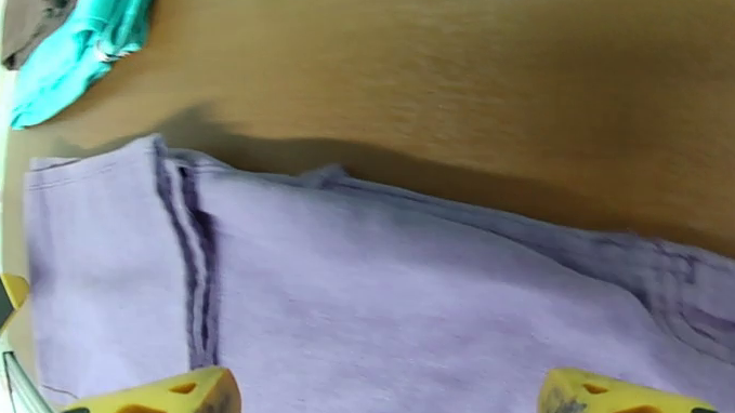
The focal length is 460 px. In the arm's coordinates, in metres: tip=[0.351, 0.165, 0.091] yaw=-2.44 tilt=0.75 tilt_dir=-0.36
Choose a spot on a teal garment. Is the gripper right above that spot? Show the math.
Teal garment: at (105, 29)
Spot straight below the gripper: (497, 320)
Gap right in the image ≈ -0.255 m
Gap up in the image ≈ 0.168 m
Image right, in the arm's axes = (cos(yaw), sin(yaw)) = (cos(-2.44), sin(-2.44)) = (-0.764, -0.645)
Image up, in the arm's axes = (-sin(yaw), cos(yaw)) = (0.645, -0.764)
Move = gap right × image right + gap up × image up = -0.255 × (-0.764, -0.645) + 0.168 × (0.645, -0.764) = (0.303, 0.036) m
Goal = tip + move = (0.351, 0.165) + (0.303, 0.036) = (0.654, 0.201) m
Length of the move = √(0.303² + 0.036²) = 0.305 m
Lined up (within 0.02 m)? 0.305 ≥ 0.02, so no
